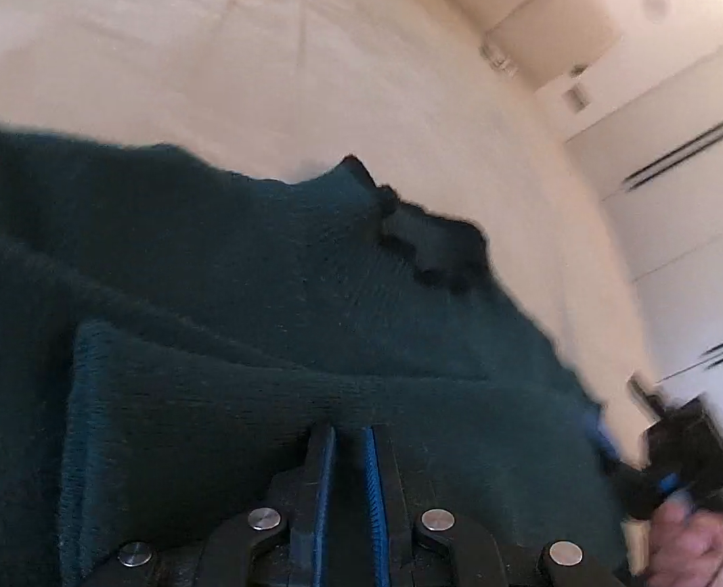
What's the distance to pixel (589,122) from the camera position? -> The photo places pixel (589,122) at a depth of 211.5 cm.
Which one is closer to the lens, the dark teal knitted garment at pixel (198,315) or the cream bed sheet at pixel (158,31), in this image? -> Between the dark teal knitted garment at pixel (198,315) and the cream bed sheet at pixel (158,31), the one more in the foreground is the dark teal knitted garment.
Which is further into the scene, pixel (545,28) or pixel (563,228)? -> For pixel (545,28) versus pixel (563,228), the deeper object is pixel (545,28).
Using depth, how far is the padded headboard at pixel (537,4) from the cream bed sheet at pixel (158,31)? -> The padded headboard at pixel (537,4) and the cream bed sheet at pixel (158,31) sit about 185.2 cm from each other.
What's the camera depth reading for the padded headboard at pixel (537,4)? -> The padded headboard at pixel (537,4) lies at roughly 136.2 cm from the camera.
